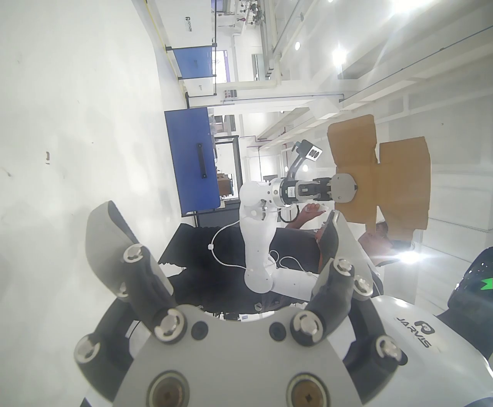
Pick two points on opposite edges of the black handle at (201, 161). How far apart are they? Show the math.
Actual size ≈ 13.6 cm
Opposite edges: (199, 143), (204, 178)
Size in the image = √((204 - 199)² + (178 - 143)²) = 35 px
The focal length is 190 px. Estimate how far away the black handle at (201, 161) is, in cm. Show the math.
Depth = focal length · actual size / size in the image = 190 · 13.6 / 35 = 73.8 cm
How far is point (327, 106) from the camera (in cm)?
586.8
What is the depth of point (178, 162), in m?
0.690
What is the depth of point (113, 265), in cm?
7.9
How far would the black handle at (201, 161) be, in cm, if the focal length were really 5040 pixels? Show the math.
Depth = focal length · actual size / size in the image = 5040 · 13.6 / 35 = 1958.4 cm
